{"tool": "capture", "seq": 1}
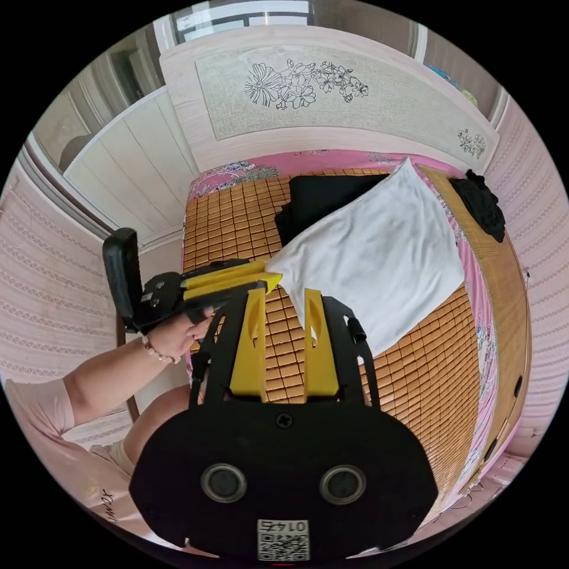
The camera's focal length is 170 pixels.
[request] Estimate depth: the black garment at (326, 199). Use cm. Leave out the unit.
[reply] 16.7
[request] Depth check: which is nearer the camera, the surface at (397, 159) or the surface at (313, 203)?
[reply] surface at (313, 203)
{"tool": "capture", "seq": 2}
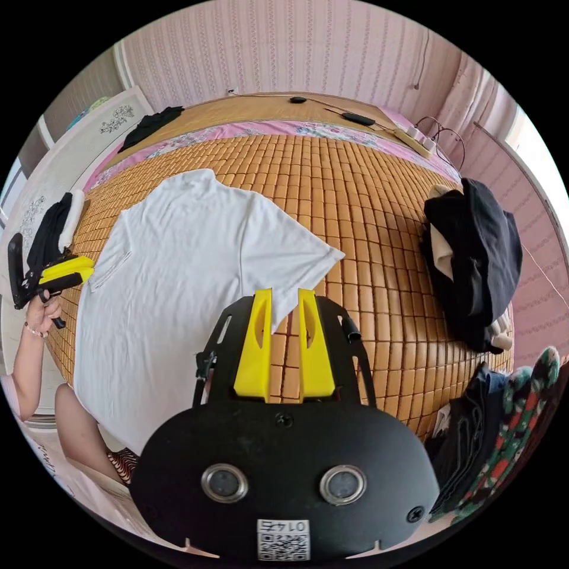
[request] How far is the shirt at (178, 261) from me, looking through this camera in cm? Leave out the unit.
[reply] 21.2
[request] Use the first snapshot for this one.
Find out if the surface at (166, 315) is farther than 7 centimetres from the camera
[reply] Yep.
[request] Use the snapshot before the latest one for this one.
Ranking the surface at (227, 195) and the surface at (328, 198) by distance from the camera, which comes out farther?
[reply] surface at (227, 195)
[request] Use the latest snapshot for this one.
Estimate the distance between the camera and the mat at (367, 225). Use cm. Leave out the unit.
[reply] 22.6
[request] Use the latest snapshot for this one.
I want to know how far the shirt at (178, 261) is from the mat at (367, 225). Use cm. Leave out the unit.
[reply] 28.9
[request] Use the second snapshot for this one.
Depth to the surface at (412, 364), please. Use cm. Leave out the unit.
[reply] 16.1
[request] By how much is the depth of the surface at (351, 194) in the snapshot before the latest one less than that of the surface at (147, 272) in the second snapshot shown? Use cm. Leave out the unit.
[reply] 4.3
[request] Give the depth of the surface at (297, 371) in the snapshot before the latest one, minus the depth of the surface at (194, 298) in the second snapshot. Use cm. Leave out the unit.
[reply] 6.5
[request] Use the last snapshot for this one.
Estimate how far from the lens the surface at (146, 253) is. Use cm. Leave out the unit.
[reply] 22.1
